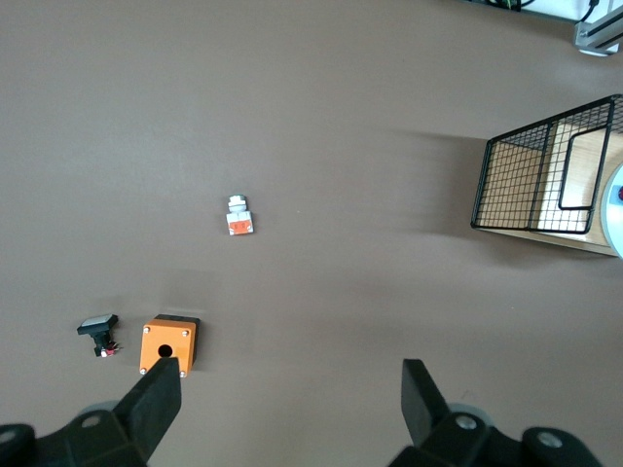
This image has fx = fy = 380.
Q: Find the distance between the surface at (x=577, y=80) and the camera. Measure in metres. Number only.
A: 0.671
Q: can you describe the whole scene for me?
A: two black gripper fingers reach in from the bottom over a plain greyish-brown surface. on the left there's an orange box with a dark round hole and a small black device next to it, and a small white and orange item sits further up. a black wire basket with a wooden base is on the right, with part of a silver metal piece and some cables in the top right corner.
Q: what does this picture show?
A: a view from above of a plain greyish-brown surface with a few small objects on it, a black wire basket to the right and two black gripper fingers at the bottom.
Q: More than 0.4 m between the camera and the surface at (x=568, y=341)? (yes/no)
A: yes
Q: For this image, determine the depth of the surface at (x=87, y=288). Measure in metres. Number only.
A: 0.613
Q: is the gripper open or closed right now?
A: it's open
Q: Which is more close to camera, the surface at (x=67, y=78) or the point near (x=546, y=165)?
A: point near (x=546, y=165)
